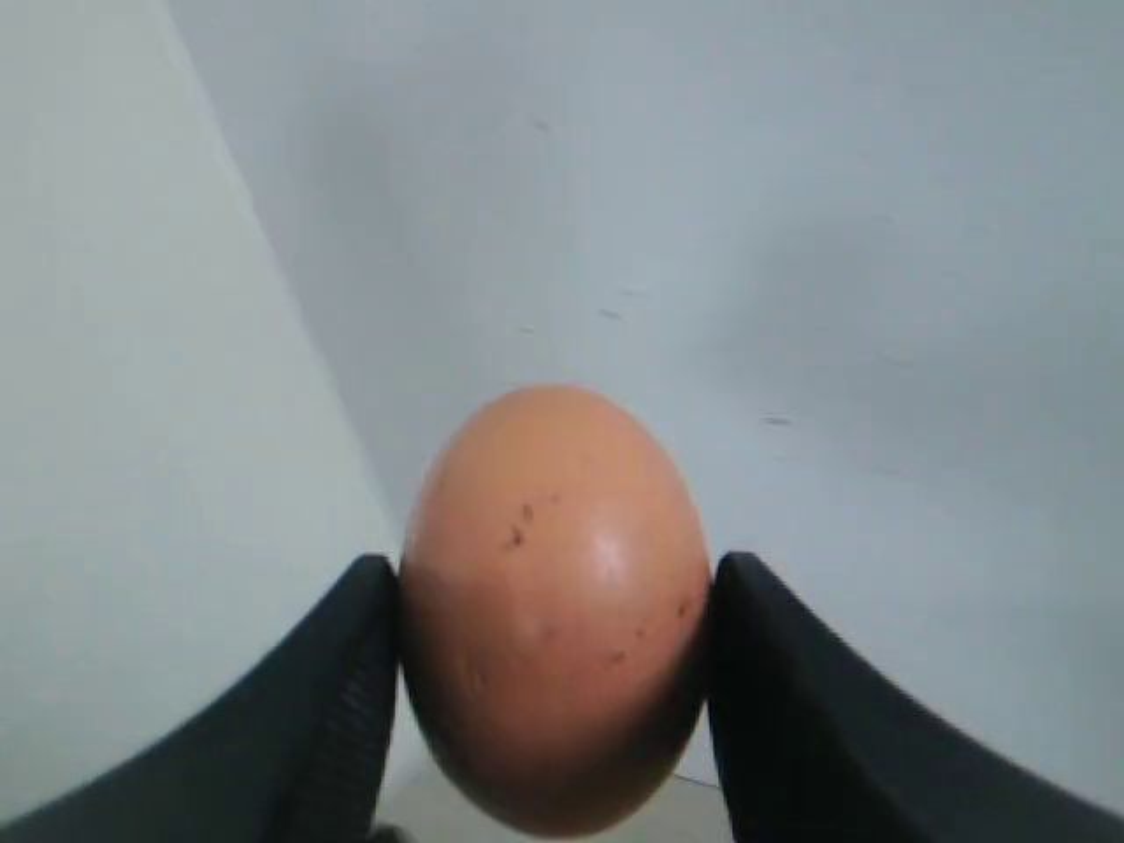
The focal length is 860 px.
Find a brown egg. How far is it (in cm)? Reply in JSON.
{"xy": [555, 566], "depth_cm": 9.7}
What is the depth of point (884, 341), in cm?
50.3
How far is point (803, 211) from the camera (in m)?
0.494
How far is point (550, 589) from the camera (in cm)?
9.6
